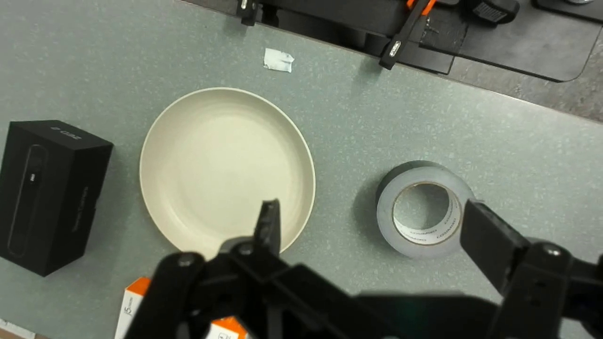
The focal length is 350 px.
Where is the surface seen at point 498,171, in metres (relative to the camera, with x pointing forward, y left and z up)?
(0.444, -0.250, 0.000)

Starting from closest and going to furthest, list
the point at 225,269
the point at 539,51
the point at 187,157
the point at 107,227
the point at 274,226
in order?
the point at 225,269
the point at 274,226
the point at 539,51
the point at 187,157
the point at 107,227

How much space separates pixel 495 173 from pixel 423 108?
0.125 meters

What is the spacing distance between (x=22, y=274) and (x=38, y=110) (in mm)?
293

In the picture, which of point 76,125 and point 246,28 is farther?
point 76,125

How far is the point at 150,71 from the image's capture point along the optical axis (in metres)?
0.505

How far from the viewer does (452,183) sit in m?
0.408

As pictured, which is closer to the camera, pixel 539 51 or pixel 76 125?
pixel 539 51

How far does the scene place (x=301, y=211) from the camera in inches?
19.03

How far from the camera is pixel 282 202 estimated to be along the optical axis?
498 mm

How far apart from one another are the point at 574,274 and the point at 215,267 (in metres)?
0.115

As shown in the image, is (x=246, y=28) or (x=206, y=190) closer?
(x=246, y=28)

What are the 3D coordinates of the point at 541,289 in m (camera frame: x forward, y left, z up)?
(0.089, -0.061, -0.030)

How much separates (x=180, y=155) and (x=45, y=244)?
0.760 ft

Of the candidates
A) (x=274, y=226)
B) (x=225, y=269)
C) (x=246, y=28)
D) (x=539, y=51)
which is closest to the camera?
(x=225, y=269)

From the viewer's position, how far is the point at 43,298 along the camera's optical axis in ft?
1.993

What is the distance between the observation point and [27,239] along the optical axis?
0.505 metres

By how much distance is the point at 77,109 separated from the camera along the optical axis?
53.6cm

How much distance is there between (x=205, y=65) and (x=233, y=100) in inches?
2.77

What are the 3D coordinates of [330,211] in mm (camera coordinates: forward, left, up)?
(494, -40, -57)

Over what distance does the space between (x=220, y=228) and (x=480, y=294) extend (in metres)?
0.380

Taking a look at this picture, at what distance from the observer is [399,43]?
0.395m

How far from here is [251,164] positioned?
0.495 meters
